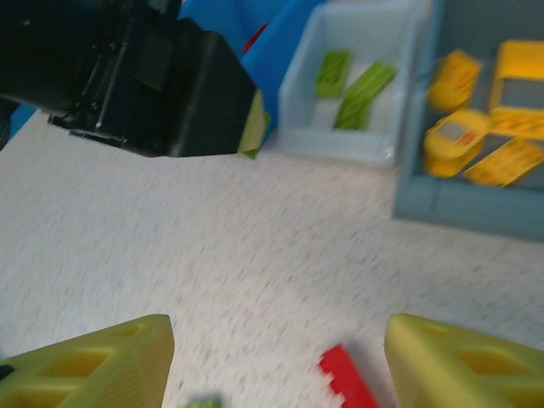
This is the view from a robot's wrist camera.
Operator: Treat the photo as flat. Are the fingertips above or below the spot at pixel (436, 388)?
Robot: above
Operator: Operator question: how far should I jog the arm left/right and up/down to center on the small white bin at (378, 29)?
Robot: right 4.7 inches, up 3.5 inches
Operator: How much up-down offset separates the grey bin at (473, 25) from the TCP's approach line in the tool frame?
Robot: up 3.6 inches
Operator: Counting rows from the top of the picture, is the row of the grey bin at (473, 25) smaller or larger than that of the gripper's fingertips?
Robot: smaller
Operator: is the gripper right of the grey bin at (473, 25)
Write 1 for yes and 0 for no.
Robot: 0
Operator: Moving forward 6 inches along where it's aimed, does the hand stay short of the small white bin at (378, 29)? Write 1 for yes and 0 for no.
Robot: 1
